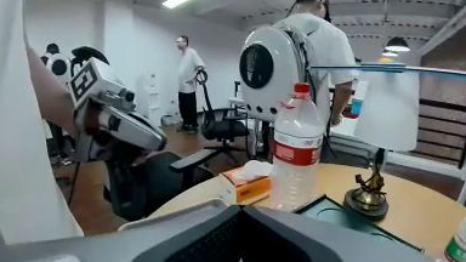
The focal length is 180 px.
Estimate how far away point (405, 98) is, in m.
0.306
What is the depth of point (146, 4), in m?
3.034
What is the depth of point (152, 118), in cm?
355.9
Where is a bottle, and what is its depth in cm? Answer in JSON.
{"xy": [296, 135], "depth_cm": 33.0}
